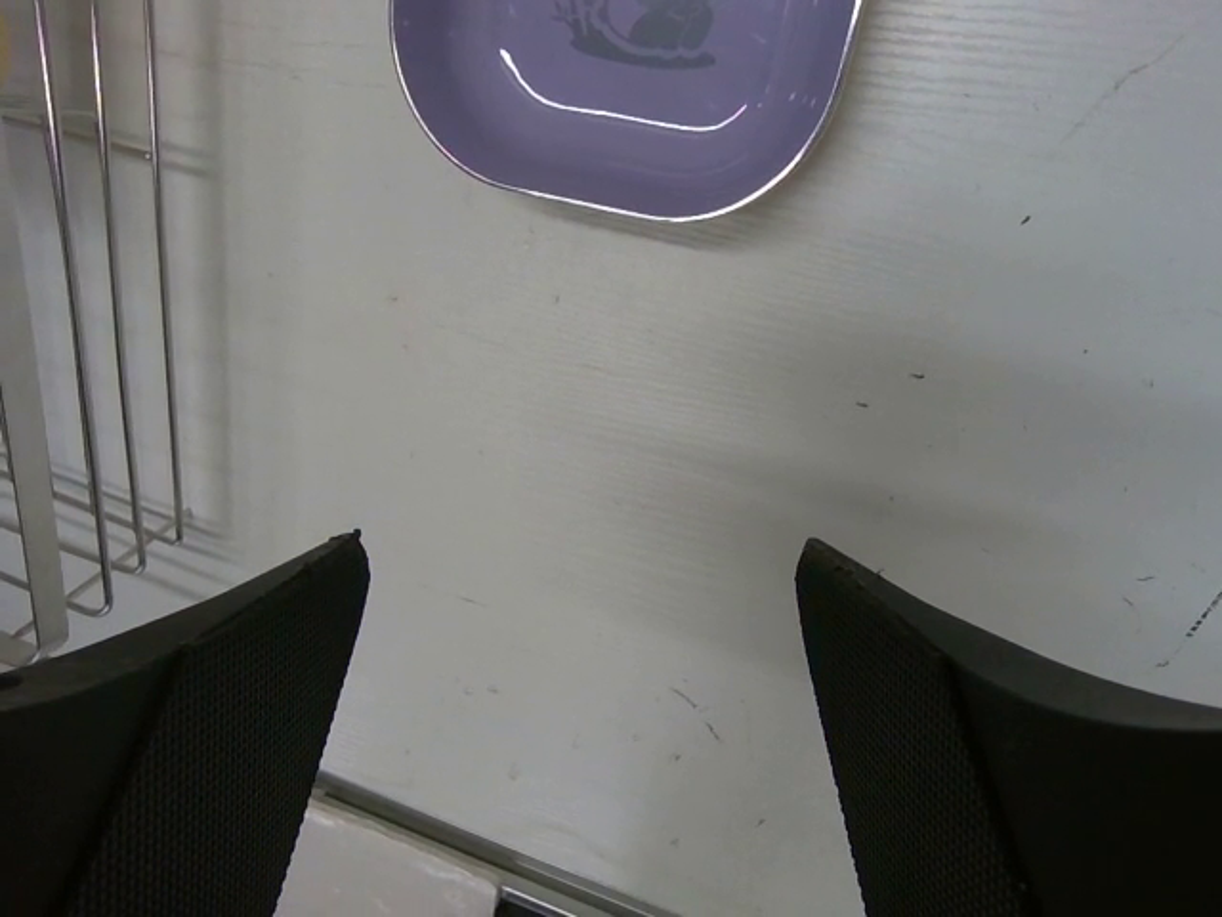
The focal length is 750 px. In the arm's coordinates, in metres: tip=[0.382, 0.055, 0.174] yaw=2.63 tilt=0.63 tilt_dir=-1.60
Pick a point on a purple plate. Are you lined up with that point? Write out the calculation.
Purple plate: pixel (659, 109)
Going straight down, the gripper lands at: (726, 381)
Offset right in the picture: about -0.026 m
Offset up in the picture: about 0.097 m
Picture right, in the arm's axes = (cos(yaw), sin(yaw)) = (cos(2.63), sin(2.63)) = (-0.872, 0.490)
Picture up, in the arm's axes = (-sin(yaw), cos(yaw)) = (-0.490, -0.872)
Move = offset right * picture right + offset up * picture up = -0.026 * (-0.872, 0.490) + 0.097 * (-0.490, -0.872) = (-0.025, -0.097) m
Goal = tip + move = (0.382, 0.055) + (-0.025, -0.097) = (0.357, -0.042) m
Distance to move = sqrt((-0.025)^2 + (-0.097)^2) = 0.100 m
Lined up (within 0.02 m)? 0.100 >= 0.02, so no
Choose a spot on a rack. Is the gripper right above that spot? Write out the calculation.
Rack: pixel (52, 516)
Going straight down, the gripper lands at: (726, 381)
Offset right in the picture: about -0.249 m
Offset up in the picture: about -0.054 m
Picture right, in the arm's axes = (cos(yaw), sin(yaw)) = (cos(2.63), sin(2.63)) = (-0.872, 0.490)
Picture up, in the arm's axes = (-sin(yaw), cos(yaw)) = (-0.490, -0.872)
Move = offset right * picture right + offset up * picture up = -0.249 * (-0.872, 0.490) + (-0.054) * (-0.490, -0.872) = (0.244, -0.075) m
Goal = tip + move = (0.382, 0.055) + (0.244, -0.075) = (0.626, -0.020) m
Distance to move = sqrt(0.244^2 + (-0.075)^2) = 0.255 m
Lined up (within 0.02 m)? 0.255 >= 0.02, so no
